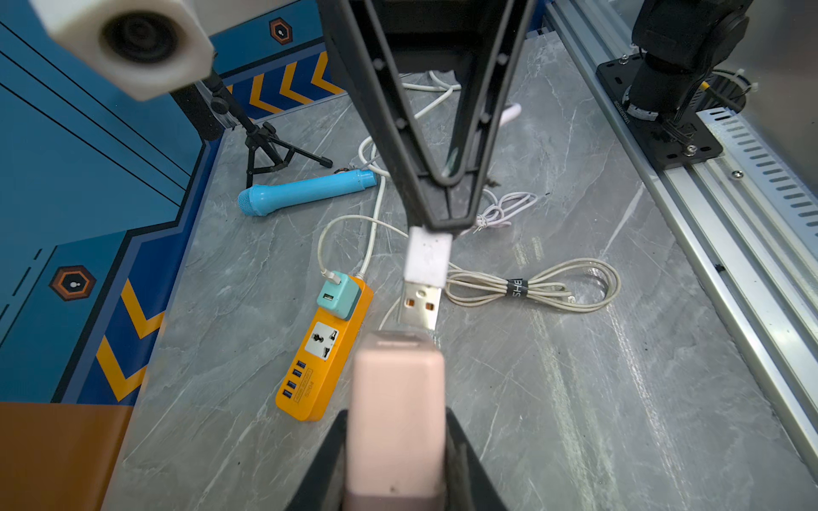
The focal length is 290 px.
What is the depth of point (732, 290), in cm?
28.5
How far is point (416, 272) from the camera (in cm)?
8.6
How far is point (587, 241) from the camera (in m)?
0.340
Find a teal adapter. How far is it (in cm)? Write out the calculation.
Pixel: (339, 295)
Opposite edges: (322, 286), (356, 303)
Size in pixels = √((356 − 322)² + (303 − 286)²) = 38 px
Physical size ≈ 4.3 cm
Distance = focal length × physical size ÷ size in pixels = 290 × 4.3 ÷ 38 = 32.8 cm
